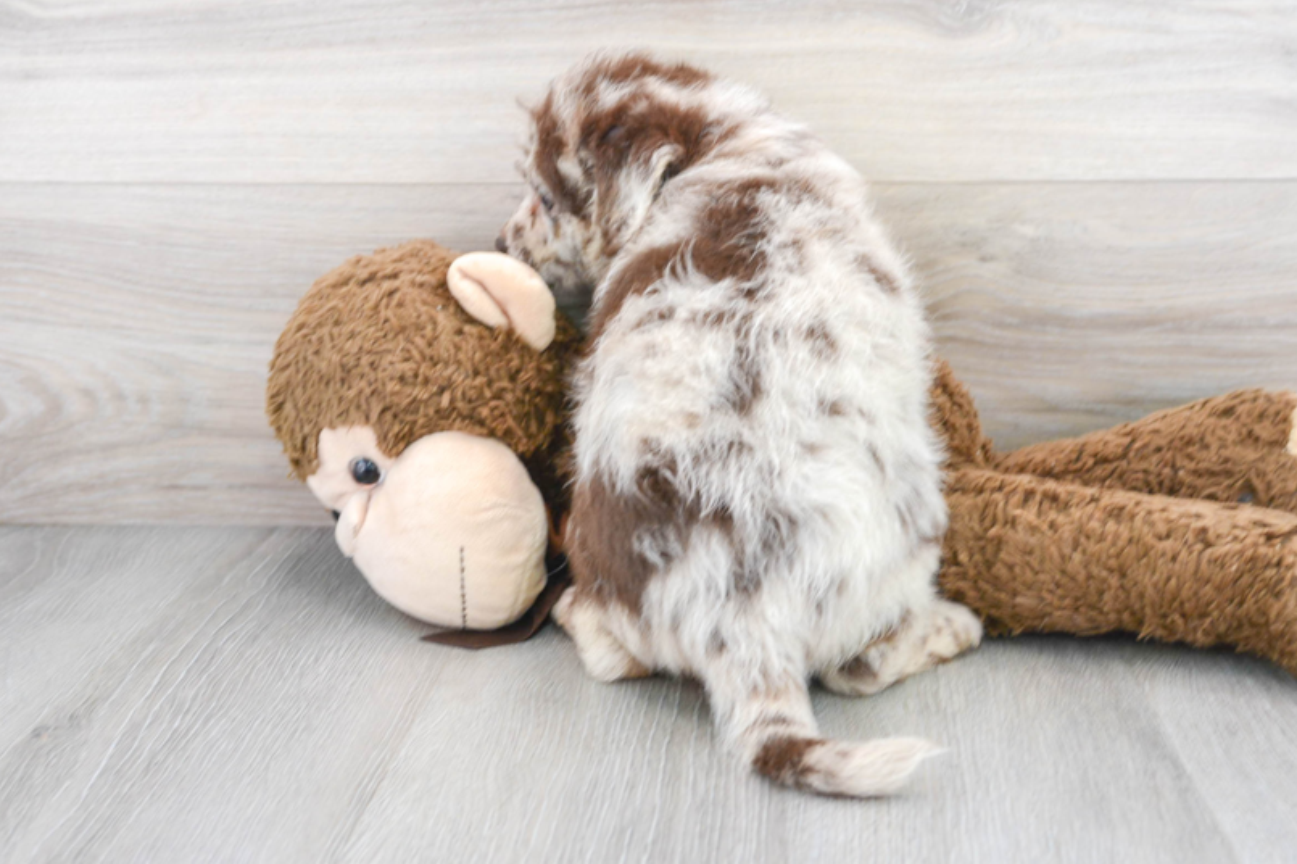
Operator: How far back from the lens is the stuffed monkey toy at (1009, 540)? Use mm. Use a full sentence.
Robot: The stuffed monkey toy at (1009, 540) lies at roughly 654 millimetres from the camera.
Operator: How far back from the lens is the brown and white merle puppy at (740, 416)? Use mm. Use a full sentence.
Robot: The brown and white merle puppy at (740, 416) lies at roughly 580 millimetres from the camera.
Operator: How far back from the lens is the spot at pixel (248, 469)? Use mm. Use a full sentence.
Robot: The spot at pixel (248, 469) lies at roughly 761 millimetres from the camera.
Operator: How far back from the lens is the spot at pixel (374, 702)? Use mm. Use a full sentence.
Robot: The spot at pixel (374, 702) lies at roughly 619 millimetres from the camera.
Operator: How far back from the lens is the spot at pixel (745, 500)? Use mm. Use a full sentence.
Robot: The spot at pixel (745, 500) lies at roughly 578 millimetres from the camera.
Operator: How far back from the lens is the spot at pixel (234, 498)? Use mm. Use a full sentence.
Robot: The spot at pixel (234, 498) lies at roughly 765 millimetres from the camera.
